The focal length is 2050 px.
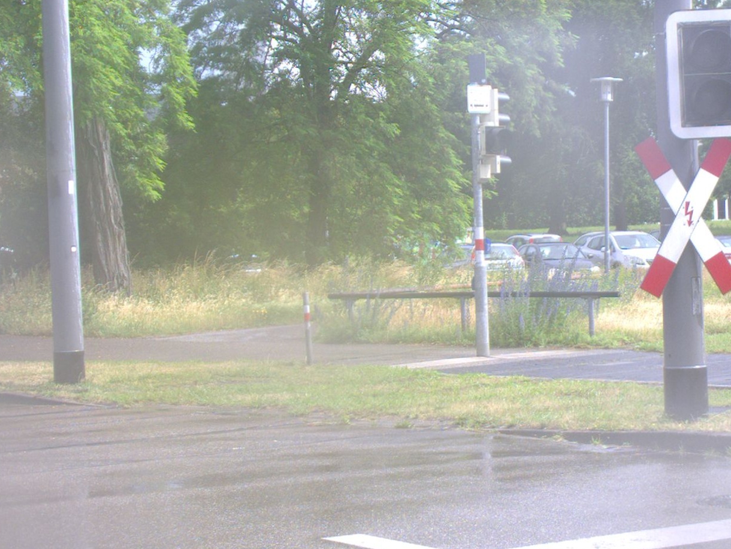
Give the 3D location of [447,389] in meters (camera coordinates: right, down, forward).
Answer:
(0.84, 1.17, 21.05)

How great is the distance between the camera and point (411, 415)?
18.1 m

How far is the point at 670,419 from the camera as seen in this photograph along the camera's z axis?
1662 centimetres

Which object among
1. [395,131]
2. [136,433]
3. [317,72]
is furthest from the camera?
[317,72]

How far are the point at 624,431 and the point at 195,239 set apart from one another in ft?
103

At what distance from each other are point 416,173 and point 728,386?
23.0 metres

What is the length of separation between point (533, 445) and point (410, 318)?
14556 mm

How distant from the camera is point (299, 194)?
44.4 metres

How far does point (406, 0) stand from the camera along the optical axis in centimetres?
4099

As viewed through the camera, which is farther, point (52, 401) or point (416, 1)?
point (416, 1)

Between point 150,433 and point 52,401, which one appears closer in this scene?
point 150,433

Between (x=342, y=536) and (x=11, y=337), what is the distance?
74.7 feet

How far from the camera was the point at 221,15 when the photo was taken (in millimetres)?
42069

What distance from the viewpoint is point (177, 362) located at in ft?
86.0

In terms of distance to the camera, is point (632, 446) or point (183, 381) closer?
point (632, 446)

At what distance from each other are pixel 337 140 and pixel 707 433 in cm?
2972

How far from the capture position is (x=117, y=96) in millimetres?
31929

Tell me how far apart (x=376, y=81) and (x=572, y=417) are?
26.5 m

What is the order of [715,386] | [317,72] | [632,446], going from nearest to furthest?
[632,446], [715,386], [317,72]

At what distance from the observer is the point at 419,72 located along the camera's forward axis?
139ft

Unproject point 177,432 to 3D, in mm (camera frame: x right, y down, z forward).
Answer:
(-1583, 1327, 17320)

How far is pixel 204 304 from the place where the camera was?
115ft

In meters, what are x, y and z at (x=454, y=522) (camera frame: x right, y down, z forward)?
(0.49, 1.35, 11.28)
